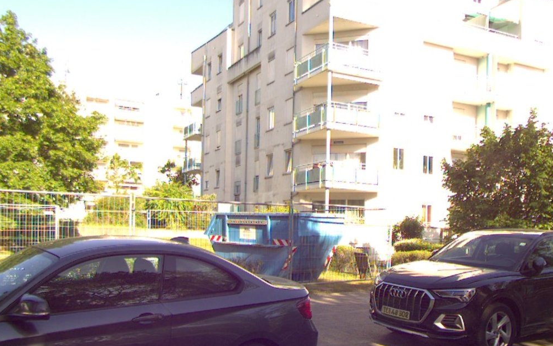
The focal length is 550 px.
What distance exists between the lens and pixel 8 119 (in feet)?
83.7

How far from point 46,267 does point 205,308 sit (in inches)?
47.8

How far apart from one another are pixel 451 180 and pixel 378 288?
12.7 metres

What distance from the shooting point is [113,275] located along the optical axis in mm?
4869

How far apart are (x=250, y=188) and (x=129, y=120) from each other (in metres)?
46.3

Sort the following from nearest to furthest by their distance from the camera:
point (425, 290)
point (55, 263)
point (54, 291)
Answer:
1. point (55, 263)
2. point (54, 291)
3. point (425, 290)

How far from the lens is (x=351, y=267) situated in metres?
16.6

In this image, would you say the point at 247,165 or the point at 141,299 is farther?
the point at 247,165

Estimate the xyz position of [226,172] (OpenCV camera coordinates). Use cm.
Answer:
(-365, -4, 3985)

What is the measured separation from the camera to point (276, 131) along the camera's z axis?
106 ft

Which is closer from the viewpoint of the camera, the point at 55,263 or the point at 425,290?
the point at 55,263

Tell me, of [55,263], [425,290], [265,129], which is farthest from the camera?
[265,129]

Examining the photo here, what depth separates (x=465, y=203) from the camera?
1920cm

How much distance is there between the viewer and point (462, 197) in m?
19.2

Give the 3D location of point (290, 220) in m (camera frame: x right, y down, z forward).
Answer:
(0.35, 1.13, 13.33)

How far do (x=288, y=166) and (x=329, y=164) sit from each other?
15.0 feet

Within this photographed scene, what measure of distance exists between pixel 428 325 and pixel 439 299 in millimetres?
340

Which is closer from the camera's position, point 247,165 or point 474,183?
point 474,183

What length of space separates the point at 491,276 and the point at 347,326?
7.21ft

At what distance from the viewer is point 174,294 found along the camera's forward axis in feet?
13.7

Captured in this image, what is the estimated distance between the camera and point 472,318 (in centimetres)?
665

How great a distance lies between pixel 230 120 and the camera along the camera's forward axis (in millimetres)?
40115

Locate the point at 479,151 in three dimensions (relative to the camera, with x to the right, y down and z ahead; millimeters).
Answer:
(6943, -686, 19085)
